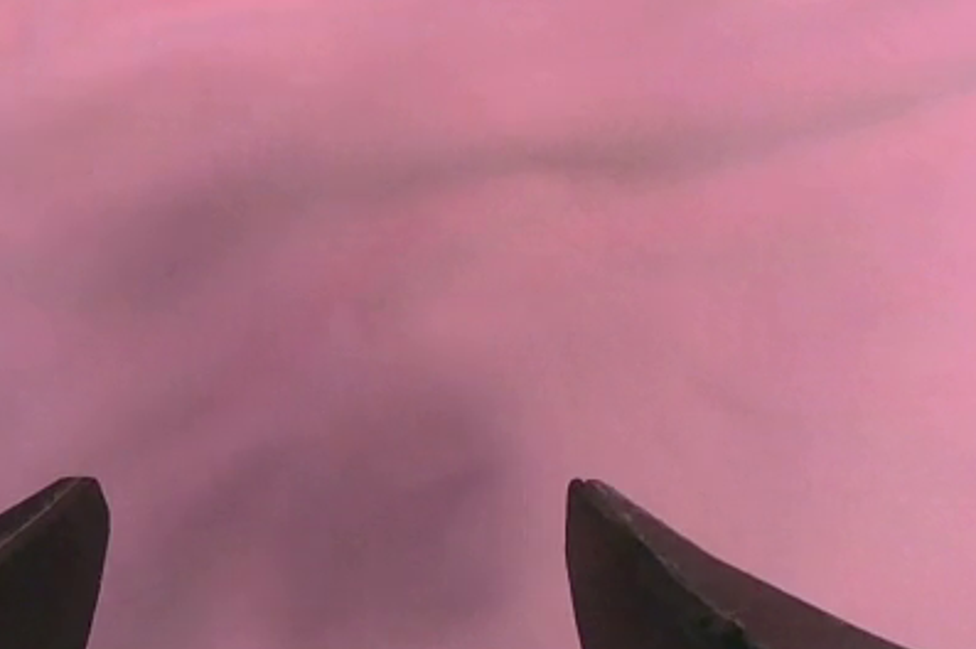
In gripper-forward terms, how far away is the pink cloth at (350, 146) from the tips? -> About 2.2 inches, forward only.
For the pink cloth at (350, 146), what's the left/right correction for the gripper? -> 0.1 inches to the right.
